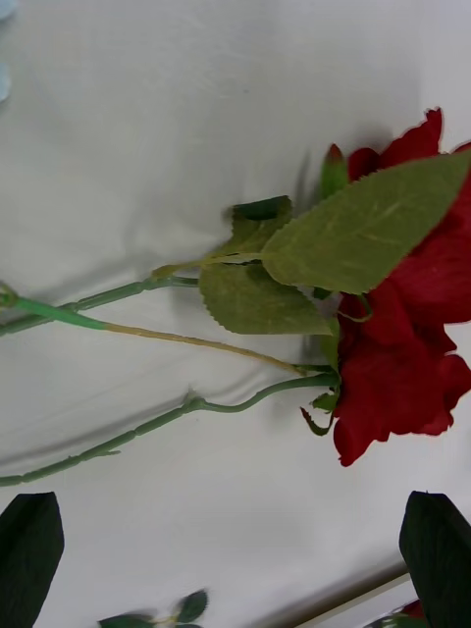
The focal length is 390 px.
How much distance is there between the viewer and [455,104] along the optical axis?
0.569ft

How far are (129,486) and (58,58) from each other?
237mm

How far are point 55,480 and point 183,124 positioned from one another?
0.698ft

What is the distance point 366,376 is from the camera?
7.54 inches

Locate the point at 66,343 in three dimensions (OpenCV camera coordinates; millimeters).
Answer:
(-80, 14, 183)

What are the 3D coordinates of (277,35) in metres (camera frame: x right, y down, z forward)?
(0.016, -0.102, 0.139)

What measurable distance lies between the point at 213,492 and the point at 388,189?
24.3cm

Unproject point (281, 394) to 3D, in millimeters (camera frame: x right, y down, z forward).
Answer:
(31, 52, 248)

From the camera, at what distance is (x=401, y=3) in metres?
0.145

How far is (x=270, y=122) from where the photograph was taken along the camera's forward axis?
0.155m

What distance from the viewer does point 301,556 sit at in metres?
0.399

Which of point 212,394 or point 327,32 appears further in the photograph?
point 212,394

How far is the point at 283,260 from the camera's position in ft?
0.482

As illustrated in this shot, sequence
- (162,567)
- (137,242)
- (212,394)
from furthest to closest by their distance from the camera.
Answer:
(162,567), (212,394), (137,242)

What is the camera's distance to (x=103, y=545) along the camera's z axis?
284mm

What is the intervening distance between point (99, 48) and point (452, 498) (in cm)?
51.3

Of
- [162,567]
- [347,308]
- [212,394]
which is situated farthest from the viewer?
[162,567]

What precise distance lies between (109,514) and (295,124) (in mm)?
268

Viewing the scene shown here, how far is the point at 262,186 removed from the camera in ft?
0.554

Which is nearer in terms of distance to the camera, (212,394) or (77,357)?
(77,357)

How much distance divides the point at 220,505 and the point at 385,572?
0.344 meters

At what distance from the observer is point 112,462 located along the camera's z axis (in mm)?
237

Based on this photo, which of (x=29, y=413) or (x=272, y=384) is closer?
(x=29, y=413)
